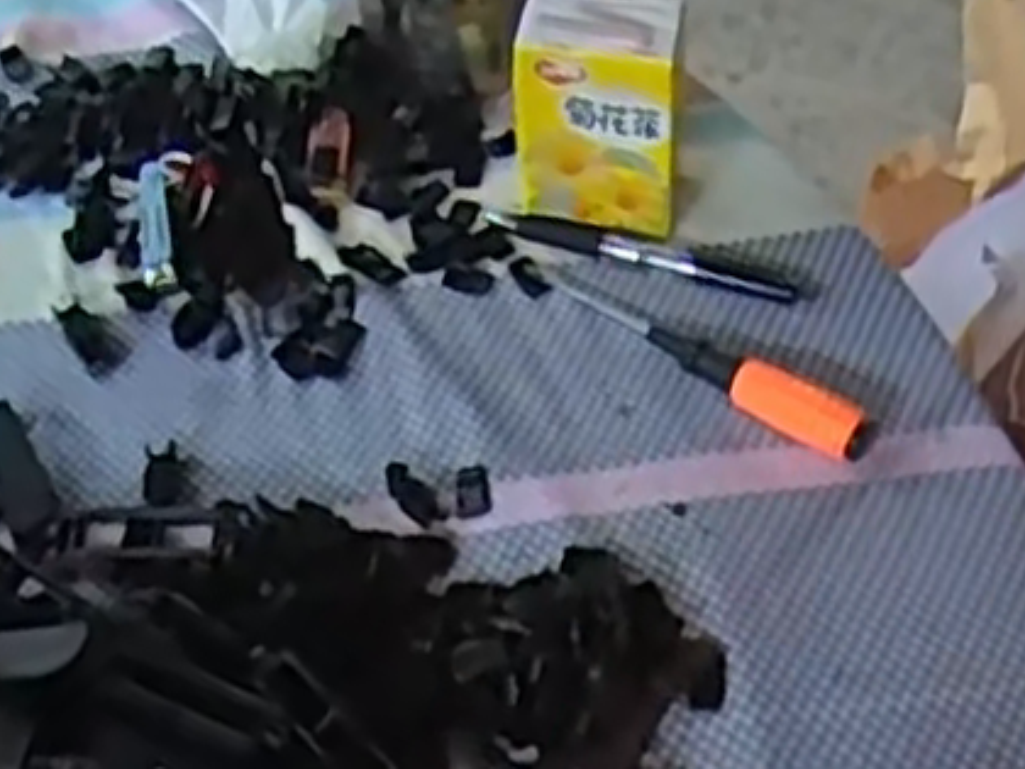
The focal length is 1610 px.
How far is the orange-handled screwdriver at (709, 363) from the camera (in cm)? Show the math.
Edge pixels: (541, 272), (872, 439)
Physical span across the view ≈ 14.8 cm
Span in the image = √((872 - 541)² + (439 - 272)²) = 371 px
Depth = focal length × physical span / span in the image = 1610 × 14.8 / 371 = 64.2 cm
